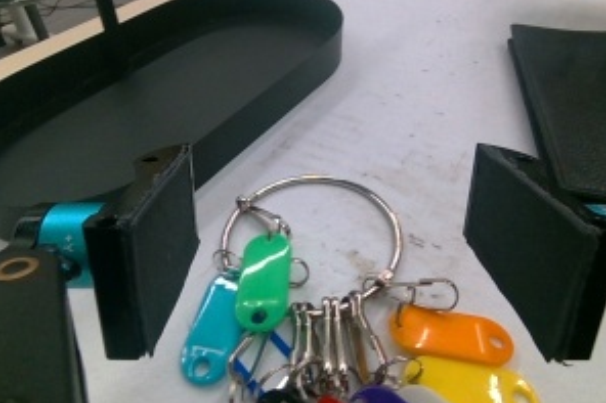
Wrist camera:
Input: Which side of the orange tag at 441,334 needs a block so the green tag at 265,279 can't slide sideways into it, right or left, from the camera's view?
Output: left
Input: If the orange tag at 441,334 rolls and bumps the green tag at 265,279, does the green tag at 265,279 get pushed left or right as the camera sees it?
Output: left
